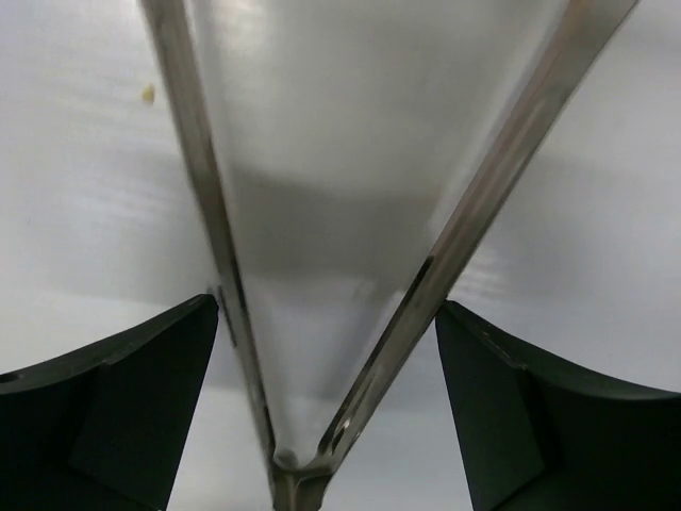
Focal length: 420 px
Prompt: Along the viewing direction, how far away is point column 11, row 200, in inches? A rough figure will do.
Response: I'd estimate 5in.

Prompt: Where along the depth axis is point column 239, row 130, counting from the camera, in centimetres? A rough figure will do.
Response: Roughly 12cm.

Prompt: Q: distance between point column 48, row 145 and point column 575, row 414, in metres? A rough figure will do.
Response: Best guess: 0.15m.

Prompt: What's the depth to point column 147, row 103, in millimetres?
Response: Looks like 117mm.

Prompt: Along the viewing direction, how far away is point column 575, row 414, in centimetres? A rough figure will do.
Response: It's roughly 6cm from the lens.

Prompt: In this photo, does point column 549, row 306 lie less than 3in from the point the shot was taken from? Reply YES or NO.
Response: NO

